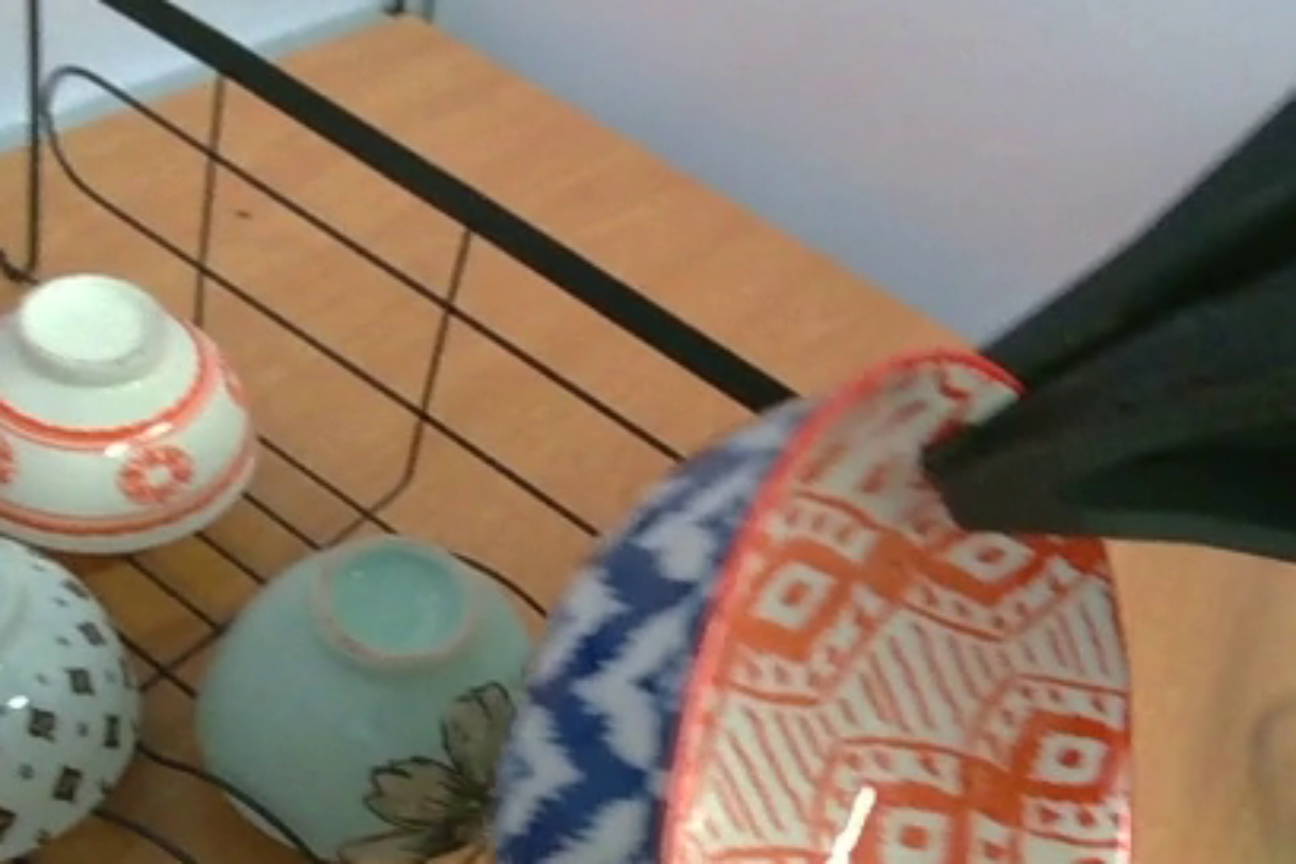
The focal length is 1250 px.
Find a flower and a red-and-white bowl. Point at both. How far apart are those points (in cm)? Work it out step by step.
Flower: pixel (433, 802), depth: about 38.9 cm
Red-and-white bowl: pixel (814, 808), depth: about 19.3 cm
Gap across the image: about 9.6 cm
Depth gap = 38.9 - 19.3 = 19.6 cm
Distance = sqrt(gap across the image^2 + depth gap^2) = sqrt(9.6^2 + 19.6^2) = 21.8 cm
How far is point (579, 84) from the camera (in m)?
0.839
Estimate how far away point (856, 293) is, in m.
0.763
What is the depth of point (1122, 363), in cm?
14.6
